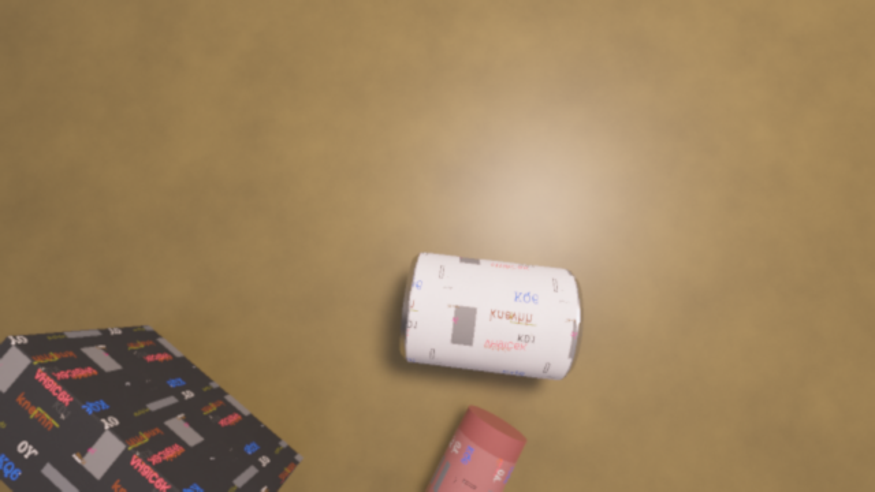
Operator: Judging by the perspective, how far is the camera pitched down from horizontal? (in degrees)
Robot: 83°.
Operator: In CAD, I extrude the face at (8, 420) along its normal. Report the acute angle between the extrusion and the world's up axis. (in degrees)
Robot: 0°.
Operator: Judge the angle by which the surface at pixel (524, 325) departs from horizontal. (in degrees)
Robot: 5°.
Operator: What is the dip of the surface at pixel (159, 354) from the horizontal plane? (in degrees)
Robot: 90°.
